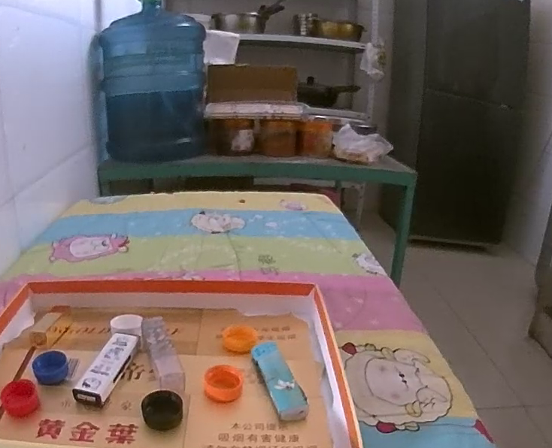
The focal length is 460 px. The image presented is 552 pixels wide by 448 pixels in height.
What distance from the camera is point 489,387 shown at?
120.2cm

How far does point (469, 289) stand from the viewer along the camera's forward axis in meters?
1.829

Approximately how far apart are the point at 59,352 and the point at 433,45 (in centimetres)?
204.9

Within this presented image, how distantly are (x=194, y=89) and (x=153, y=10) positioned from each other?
23.9 centimetres

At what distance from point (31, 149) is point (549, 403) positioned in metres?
1.442

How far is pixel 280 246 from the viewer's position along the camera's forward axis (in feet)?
2.090

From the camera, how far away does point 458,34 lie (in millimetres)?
1907

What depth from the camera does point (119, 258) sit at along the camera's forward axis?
0.575 m

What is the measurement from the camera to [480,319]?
1.592m

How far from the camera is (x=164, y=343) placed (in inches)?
13.85

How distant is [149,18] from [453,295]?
1443mm

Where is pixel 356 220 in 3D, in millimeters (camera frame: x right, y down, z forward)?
(419, -29, 2407)

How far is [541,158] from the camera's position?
210.1cm

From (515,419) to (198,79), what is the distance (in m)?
1.222

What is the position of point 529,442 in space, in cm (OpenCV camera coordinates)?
(68.6, 50.8, 98.7)

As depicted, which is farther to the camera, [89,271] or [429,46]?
[429,46]

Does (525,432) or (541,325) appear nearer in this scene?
(525,432)

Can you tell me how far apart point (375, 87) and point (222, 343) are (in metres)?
2.054

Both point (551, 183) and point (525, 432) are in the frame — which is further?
point (551, 183)

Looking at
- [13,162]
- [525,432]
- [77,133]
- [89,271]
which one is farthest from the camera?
[525,432]

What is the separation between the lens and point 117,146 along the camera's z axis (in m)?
1.150

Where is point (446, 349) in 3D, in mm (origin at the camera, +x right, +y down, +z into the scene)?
(553, 368, 1380)

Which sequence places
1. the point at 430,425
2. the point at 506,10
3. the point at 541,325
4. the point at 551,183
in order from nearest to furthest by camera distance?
the point at 430,425 → the point at 541,325 → the point at 506,10 → the point at 551,183
